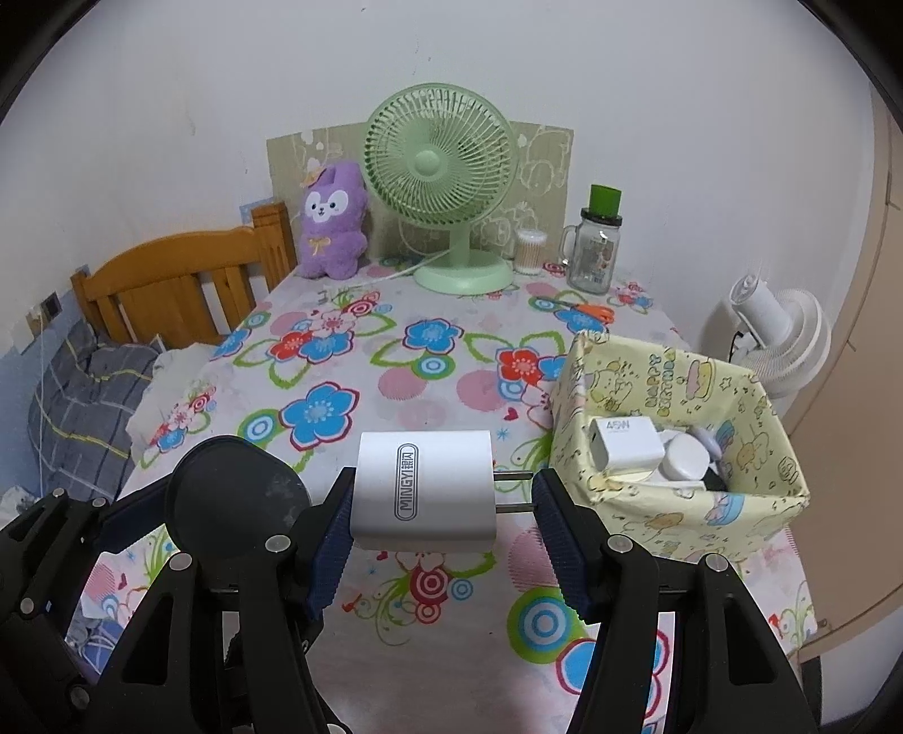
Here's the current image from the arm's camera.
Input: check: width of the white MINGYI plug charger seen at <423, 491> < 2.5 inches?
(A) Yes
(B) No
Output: A
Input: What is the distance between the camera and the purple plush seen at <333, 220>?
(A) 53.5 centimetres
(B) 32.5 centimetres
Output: A
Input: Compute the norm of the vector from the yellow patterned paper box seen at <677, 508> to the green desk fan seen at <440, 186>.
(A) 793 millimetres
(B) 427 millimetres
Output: B
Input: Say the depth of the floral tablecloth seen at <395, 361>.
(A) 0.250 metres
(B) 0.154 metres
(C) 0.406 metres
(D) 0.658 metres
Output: C
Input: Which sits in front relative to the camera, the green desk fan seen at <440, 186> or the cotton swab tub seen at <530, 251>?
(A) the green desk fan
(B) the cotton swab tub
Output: A
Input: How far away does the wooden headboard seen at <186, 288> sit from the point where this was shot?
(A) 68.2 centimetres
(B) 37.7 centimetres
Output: A
